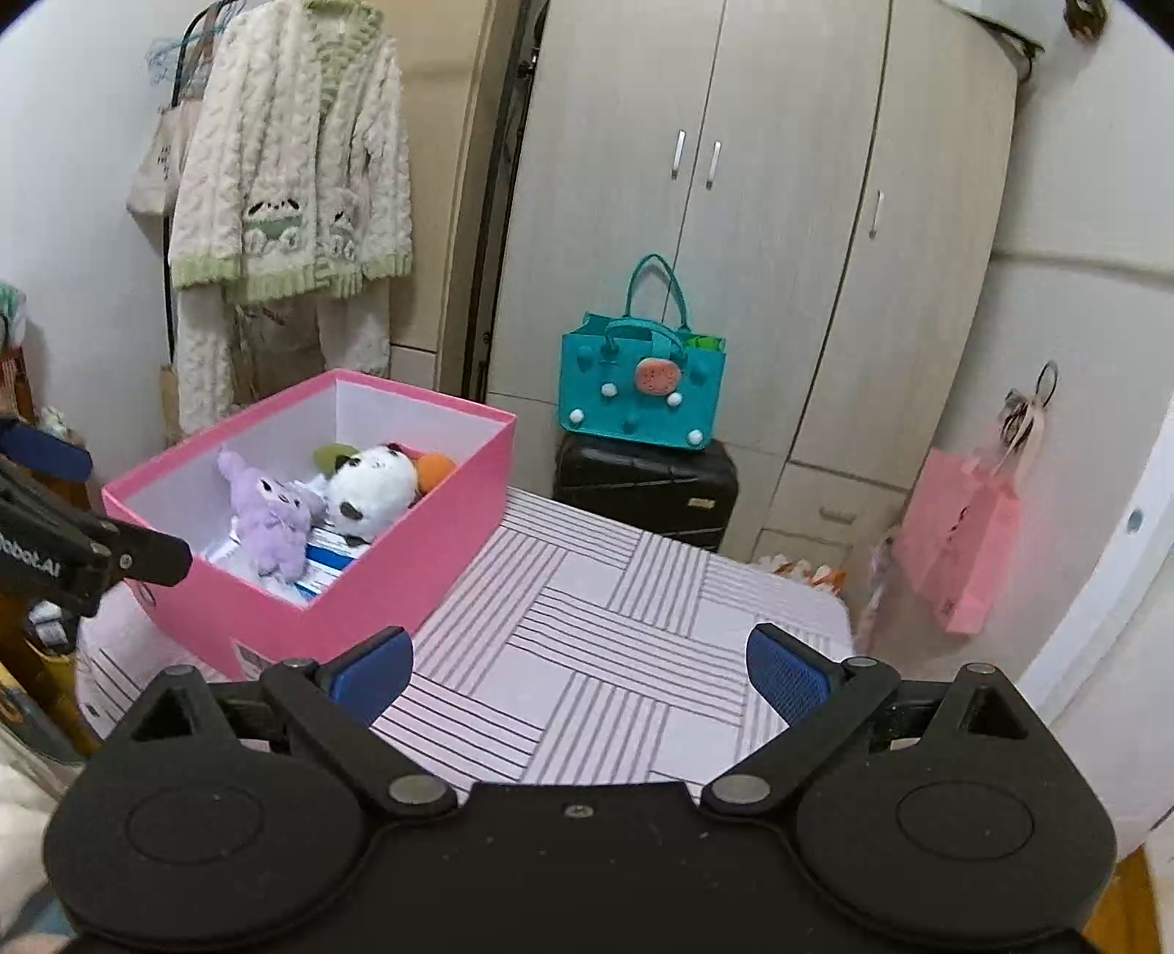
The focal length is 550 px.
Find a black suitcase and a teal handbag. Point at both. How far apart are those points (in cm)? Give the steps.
Black suitcase: at (646, 485), depth ≈ 101.9 cm
Teal handbag: at (643, 390), depth ≈ 96.3 cm
Offset across the image ≈ 17.0 cm
Depth offset = 101.9 - 96.3 = 5.6 cm
Distance = √(offset across the image² + depth offset²) = √(17.0² + 5.6²) = 17.9 cm
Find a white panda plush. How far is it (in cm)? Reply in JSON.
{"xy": [371, 489], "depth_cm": 39.6}
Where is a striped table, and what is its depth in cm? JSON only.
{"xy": [610, 646], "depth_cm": 40.9}
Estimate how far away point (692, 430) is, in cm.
101.7
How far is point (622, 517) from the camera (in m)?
1.056
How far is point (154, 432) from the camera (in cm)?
124.9
